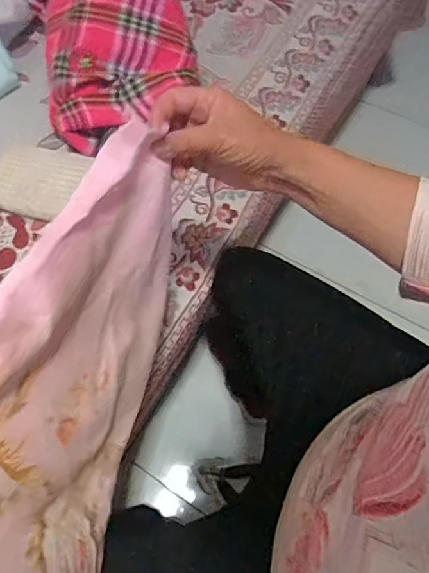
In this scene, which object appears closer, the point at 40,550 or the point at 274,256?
the point at 40,550

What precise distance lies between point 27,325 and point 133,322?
0.16 metres

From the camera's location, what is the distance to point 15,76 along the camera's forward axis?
0.79 meters

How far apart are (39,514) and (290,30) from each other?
0.91m

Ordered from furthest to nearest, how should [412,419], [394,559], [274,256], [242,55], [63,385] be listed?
[242,55]
[274,256]
[63,385]
[412,419]
[394,559]

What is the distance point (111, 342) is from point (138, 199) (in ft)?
0.53

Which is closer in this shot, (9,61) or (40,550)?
(40,550)

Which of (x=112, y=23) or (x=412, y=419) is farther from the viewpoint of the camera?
(x=112, y=23)

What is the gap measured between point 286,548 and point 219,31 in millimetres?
858

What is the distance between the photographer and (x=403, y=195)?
39.6cm

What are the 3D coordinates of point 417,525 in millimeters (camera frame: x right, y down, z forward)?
(98, 116, 256)

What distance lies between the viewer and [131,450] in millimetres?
997

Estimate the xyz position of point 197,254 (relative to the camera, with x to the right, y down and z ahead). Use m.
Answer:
(-0.028, -0.051, 0.713)

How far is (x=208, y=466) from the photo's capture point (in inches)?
33.61

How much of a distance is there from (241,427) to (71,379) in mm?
719

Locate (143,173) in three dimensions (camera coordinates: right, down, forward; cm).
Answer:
(-6.1, -9.7, 38.8)

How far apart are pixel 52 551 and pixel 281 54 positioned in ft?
2.80

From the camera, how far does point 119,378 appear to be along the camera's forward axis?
50.8 cm

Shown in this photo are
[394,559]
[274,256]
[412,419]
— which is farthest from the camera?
[274,256]

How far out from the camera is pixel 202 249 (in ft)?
2.35

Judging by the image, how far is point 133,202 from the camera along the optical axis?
1.308 ft

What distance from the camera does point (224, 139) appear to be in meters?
0.37

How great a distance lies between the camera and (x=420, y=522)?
255mm
